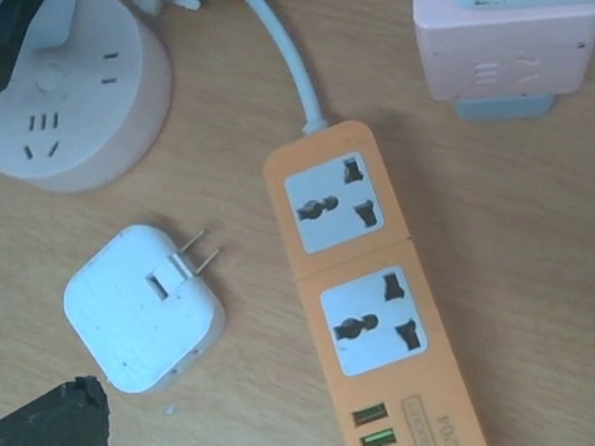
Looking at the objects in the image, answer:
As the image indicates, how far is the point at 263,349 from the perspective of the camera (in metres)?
0.27

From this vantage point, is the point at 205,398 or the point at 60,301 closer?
the point at 205,398

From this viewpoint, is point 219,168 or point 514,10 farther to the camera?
point 219,168

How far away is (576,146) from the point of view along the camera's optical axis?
251mm

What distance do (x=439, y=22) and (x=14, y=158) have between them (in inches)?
8.26

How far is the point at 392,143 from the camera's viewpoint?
0.28 meters

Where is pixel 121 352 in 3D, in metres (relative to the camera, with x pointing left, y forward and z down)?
(0.075, 0.275, 0.056)

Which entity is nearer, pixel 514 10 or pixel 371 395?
pixel 514 10

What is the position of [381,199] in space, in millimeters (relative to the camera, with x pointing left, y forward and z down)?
(-33, 241, -9)

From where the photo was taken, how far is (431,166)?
0.27m

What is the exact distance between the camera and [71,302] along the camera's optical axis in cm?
28.8

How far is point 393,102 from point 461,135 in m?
0.04

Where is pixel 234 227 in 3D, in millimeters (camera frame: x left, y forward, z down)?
(29, 289, 2)

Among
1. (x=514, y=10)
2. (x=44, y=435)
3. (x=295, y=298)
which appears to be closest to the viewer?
(x=44, y=435)

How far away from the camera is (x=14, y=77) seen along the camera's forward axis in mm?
307

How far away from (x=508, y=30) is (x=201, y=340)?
17.4 centimetres

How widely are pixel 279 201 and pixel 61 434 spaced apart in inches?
6.89

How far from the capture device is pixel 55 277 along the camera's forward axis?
312 millimetres

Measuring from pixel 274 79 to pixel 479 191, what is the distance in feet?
0.37

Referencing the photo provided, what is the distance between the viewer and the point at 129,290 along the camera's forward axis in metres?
0.28

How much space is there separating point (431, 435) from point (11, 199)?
0.788 feet

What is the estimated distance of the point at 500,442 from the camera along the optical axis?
238 millimetres

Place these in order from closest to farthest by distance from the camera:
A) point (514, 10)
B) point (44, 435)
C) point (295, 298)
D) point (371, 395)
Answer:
point (44, 435)
point (514, 10)
point (371, 395)
point (295, 298)
